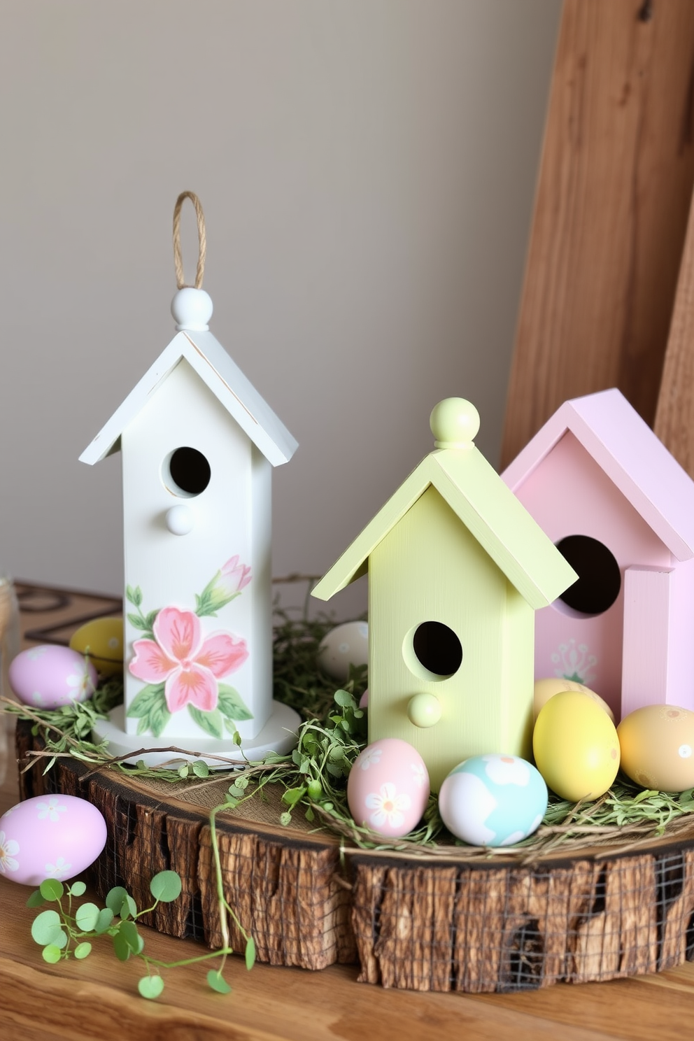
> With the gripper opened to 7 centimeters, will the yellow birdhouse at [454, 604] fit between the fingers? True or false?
False.
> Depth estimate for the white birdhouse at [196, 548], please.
The camera is 93.4 centimeters from the white birdhouse at [196, 548].
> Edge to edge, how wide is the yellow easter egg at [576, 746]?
About 4.3 centimeters, judging by the image.
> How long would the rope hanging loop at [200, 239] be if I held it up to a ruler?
It measures roughly 5.5 centimeters.
